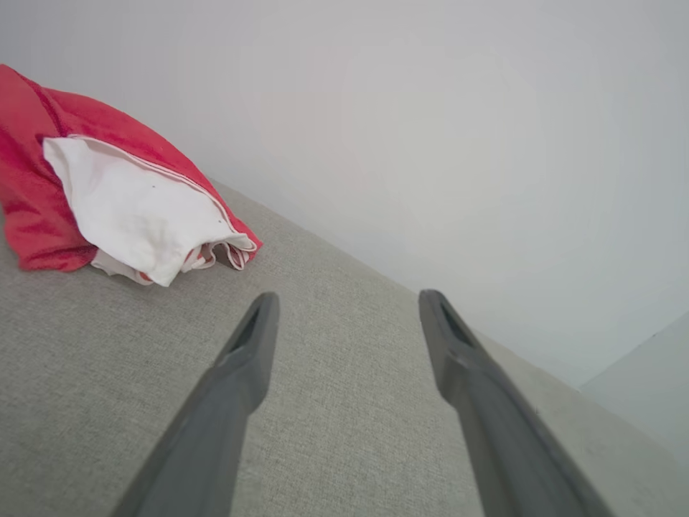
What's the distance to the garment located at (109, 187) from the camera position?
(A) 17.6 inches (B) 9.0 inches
B

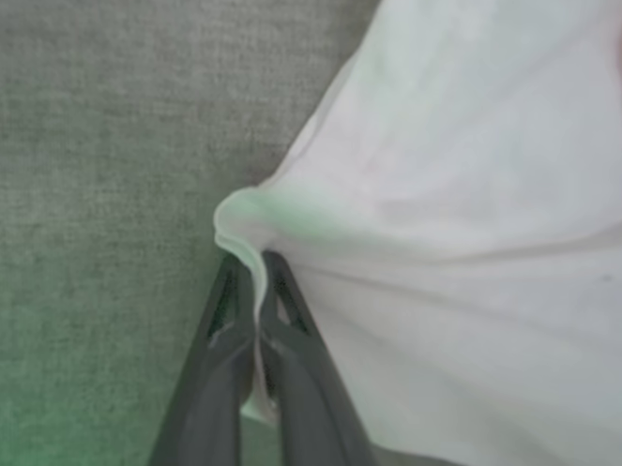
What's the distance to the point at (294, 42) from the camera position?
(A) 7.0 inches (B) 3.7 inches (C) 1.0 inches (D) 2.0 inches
B

